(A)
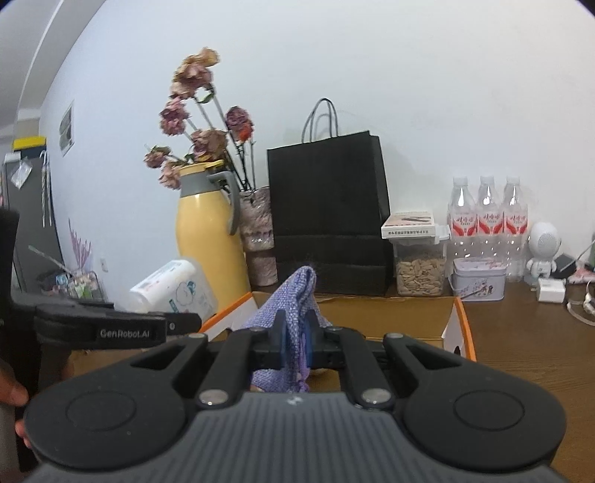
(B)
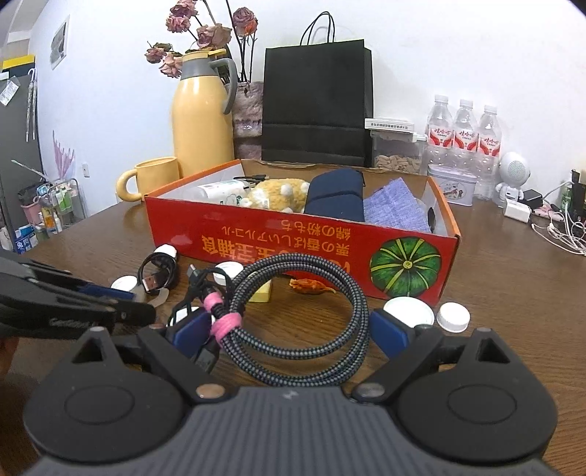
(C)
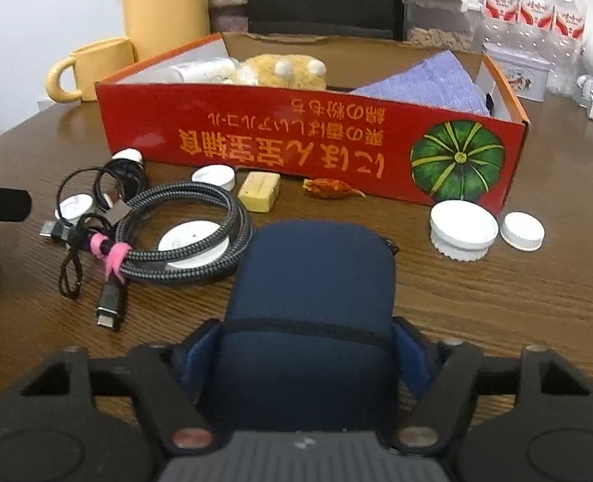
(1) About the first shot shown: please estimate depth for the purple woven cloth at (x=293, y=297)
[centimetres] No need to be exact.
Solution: 13cm
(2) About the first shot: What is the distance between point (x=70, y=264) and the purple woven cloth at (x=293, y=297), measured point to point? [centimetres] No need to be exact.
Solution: 259cm
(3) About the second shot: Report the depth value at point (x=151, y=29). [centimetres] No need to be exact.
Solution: 72cm
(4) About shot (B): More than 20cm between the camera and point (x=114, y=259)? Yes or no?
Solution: yes
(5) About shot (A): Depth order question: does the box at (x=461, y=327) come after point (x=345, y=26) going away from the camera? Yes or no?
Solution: no
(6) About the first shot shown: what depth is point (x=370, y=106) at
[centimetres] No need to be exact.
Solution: 56cm
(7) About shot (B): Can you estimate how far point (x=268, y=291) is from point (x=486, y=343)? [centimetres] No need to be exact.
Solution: 18cm
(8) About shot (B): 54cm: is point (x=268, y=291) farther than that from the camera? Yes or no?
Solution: no
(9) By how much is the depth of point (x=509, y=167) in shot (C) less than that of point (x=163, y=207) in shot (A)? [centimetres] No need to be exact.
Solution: 77cm
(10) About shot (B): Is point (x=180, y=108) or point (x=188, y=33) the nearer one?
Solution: point (x=180, y=108)
